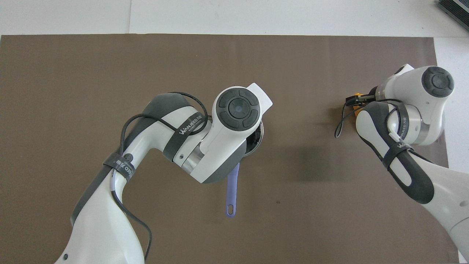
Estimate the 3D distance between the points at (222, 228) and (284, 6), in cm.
84.0
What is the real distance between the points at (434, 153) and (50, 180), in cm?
133.0
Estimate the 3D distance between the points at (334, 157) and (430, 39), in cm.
58.2
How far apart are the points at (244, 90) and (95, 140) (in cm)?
68.5
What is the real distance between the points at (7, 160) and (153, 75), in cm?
56.9
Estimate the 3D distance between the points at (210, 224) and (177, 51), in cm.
62.5
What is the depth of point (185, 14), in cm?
94.1
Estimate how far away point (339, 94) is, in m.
0.898
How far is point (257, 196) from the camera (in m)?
0.852
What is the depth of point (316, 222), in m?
0.845
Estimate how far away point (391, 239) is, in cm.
83.5
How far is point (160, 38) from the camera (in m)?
0.925
